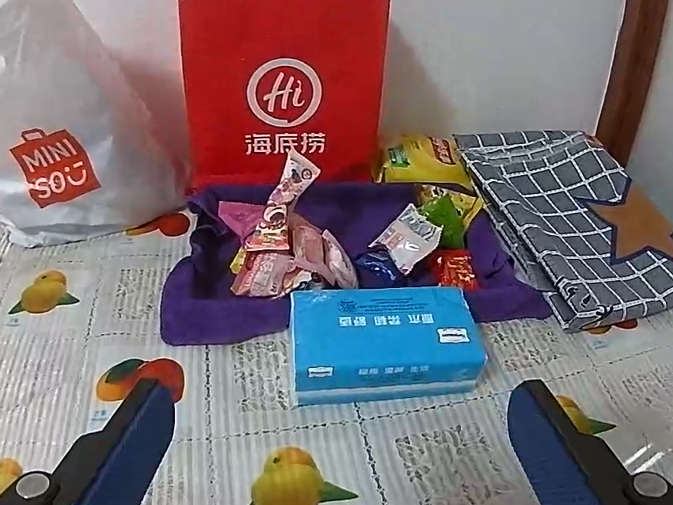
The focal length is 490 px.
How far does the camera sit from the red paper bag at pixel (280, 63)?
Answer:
50.5 cm.
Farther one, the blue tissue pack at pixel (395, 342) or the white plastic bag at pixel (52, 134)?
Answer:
The white plastic bag.
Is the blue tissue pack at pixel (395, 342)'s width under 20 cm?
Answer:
yes
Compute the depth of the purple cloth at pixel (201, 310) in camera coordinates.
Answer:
The depth is 42.8 cm.
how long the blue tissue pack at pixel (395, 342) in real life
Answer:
I make the blue tissue pack at pixel (395, 342) about 15.2 cm.
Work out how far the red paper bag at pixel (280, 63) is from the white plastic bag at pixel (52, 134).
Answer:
approx 26.2 cm
